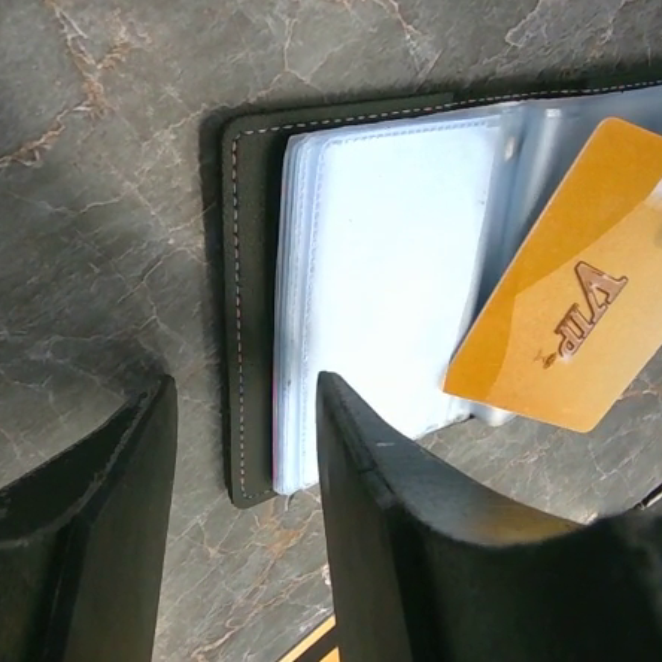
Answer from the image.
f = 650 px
### What advance is still needed to bring the fingertips level with the card holder at (257, 133)? Roughly is fine.
3 cm

### fingers to the gold card at (598, 289) how far
1) 21 cm
2) 5 cm
3) 2 cm
4) 10 cm
4) 10 cm

